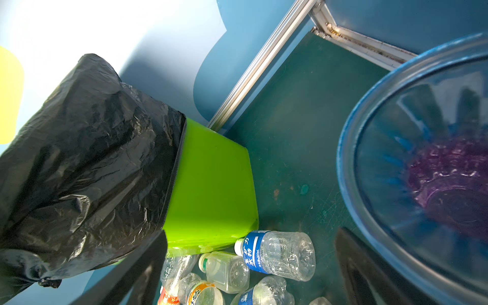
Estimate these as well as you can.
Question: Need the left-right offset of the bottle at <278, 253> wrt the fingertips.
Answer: 5.5 centimeters right

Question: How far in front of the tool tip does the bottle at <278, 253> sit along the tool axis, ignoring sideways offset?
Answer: 10.5 centimeters

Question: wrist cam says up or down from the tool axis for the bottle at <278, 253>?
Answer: down

